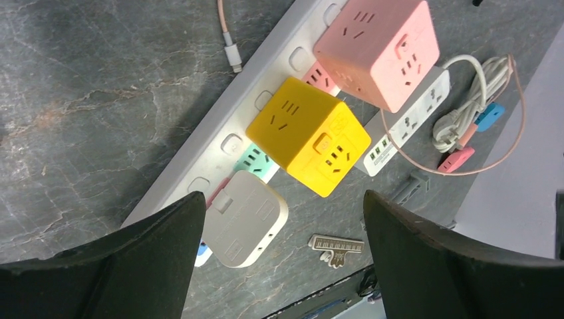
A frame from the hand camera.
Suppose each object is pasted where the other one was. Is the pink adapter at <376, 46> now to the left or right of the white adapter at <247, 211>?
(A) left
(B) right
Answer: (A)
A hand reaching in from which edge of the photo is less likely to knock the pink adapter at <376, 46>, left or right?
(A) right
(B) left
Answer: (B)
